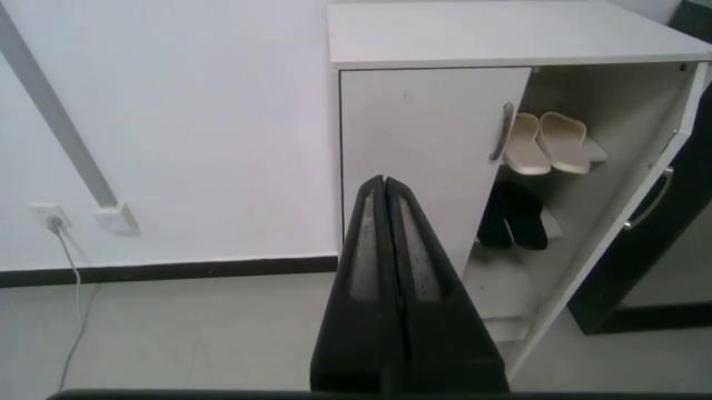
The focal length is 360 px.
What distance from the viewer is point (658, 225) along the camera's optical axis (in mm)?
663

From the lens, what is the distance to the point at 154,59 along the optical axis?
618mm

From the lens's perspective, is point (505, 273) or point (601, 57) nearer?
point (601, 57)

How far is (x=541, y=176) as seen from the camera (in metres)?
0.781

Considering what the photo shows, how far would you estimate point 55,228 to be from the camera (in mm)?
853

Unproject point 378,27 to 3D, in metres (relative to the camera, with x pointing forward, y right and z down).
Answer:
(0.468, 0.032, -0.229)

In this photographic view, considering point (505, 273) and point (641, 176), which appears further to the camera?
point (505, 273)

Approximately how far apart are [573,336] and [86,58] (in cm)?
118.7

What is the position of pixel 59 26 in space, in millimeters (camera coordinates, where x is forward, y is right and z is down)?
(575, -466, -284)

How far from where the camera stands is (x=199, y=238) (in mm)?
912

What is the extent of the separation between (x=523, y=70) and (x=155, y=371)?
0.944 m

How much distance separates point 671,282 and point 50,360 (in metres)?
1.404

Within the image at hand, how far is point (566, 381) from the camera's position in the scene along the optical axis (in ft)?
2.743

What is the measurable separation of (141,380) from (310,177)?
0.594 meters

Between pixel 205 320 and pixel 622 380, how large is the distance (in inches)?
39.73

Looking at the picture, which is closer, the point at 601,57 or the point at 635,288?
the point at 601,57

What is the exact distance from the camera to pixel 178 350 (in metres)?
0.868

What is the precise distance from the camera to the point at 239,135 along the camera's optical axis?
72.4cm

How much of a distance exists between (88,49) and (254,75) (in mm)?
267

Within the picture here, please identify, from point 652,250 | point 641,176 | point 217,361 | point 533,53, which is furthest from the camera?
point 217,361

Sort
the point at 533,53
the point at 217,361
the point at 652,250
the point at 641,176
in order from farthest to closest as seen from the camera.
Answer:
the point at 217,361 > the point at 652,250 > the point at 641,176 > the point at 533,53

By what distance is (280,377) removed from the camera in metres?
0.828

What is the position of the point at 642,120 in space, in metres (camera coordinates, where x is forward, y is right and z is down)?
(0.522, 0.416, -0.123)
